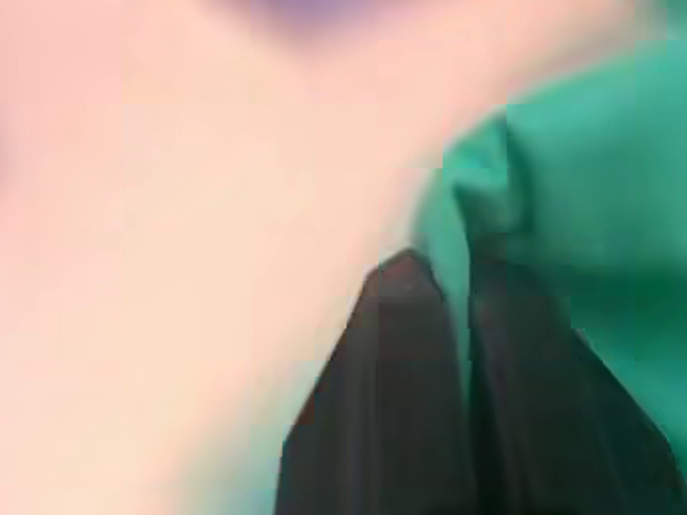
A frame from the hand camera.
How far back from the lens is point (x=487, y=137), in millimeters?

Around 86 millimeters.

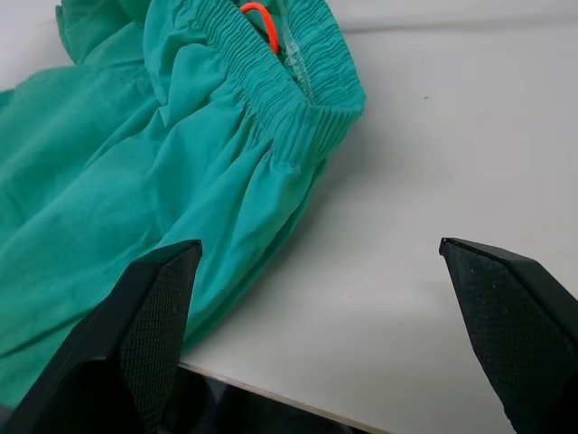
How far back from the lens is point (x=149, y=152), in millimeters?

Around 189 millimeters.

